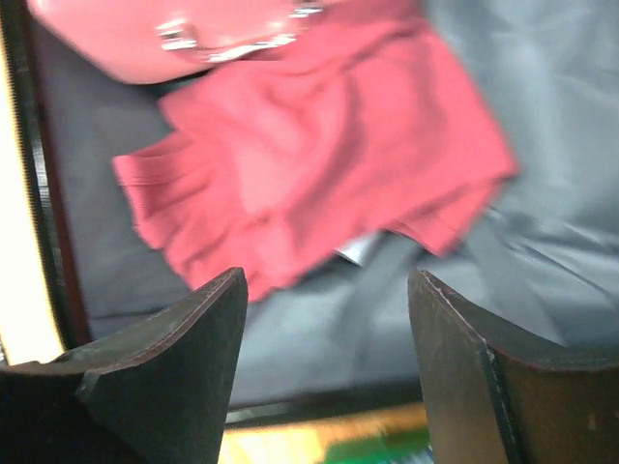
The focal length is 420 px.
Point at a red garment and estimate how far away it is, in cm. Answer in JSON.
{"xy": [336, 144], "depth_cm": 26.3}
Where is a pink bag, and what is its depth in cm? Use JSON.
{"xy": [153, 41], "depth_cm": 24.8}
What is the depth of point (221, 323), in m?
0.114
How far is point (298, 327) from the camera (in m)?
0.276
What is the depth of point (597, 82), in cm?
28.9
